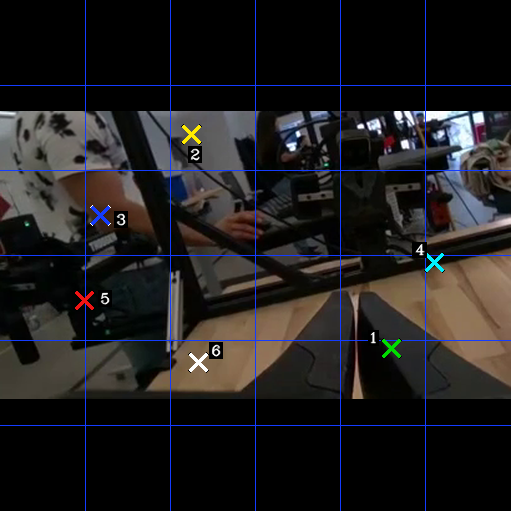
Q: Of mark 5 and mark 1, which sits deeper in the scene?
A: mark 5
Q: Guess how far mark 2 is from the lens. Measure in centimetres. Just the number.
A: 469.0
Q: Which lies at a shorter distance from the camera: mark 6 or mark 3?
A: mark 6
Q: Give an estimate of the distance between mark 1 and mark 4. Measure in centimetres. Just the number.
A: 67.2
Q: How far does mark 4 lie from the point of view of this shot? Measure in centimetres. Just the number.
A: 67.7
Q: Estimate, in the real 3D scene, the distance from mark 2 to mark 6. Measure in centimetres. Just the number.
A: 438.4
